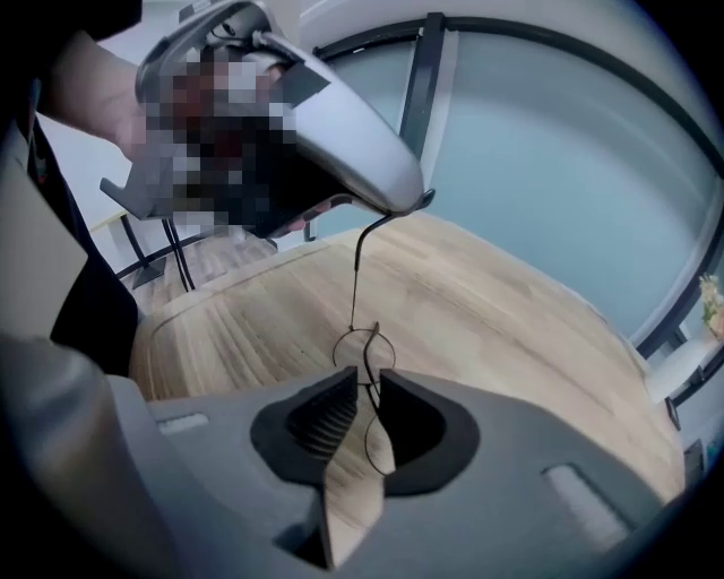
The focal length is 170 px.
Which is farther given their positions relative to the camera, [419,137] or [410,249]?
[419,137]

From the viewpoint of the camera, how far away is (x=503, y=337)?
195mm

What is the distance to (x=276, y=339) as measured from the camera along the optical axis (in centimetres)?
16.1

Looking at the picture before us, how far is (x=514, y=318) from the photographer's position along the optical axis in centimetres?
22.7

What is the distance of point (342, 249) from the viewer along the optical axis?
1.013 ft

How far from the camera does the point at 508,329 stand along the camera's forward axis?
0.21 metres

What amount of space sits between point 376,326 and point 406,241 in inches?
9.81

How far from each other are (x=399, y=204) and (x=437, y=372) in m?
0.16

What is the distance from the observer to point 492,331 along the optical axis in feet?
0.66

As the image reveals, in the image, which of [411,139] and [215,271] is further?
[215,271]

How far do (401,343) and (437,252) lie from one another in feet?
0.83

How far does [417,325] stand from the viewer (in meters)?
0.20

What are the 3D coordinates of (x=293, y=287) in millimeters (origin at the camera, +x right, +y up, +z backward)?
(-94, -3, -220)

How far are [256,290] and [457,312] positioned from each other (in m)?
0.28

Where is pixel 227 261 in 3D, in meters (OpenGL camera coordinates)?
(-1.253, 0.216, -1.330)

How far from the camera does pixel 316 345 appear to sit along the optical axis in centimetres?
16.4

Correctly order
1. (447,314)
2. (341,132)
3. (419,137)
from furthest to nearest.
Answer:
(419,137) > (447,314) > (341,132)

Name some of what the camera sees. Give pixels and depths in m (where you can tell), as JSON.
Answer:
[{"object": "glasses", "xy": [359, 342]}, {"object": "wooden table", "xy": [498, 304], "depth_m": 0.248}]
